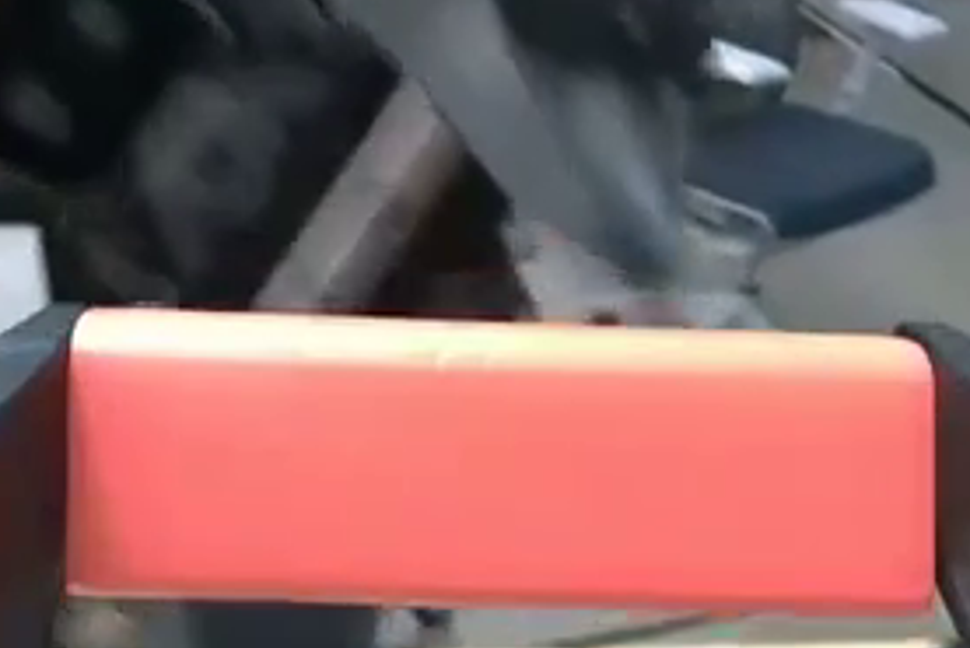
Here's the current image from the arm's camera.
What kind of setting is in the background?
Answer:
A cluttered indoor room
the red block at pixel [502, 464] broader than 5.3 cm
Write 1 for yes and 0 for no.
Answer:
0
Estimate the actual length of the red block at pixel [502, 464]. Tell me briefly.
Answer:
7.3 cm end to end.
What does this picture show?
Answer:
A smooth, coral-red rectangular block is held between two dark gripper fingers, with a blurry, cluttered room behind it.
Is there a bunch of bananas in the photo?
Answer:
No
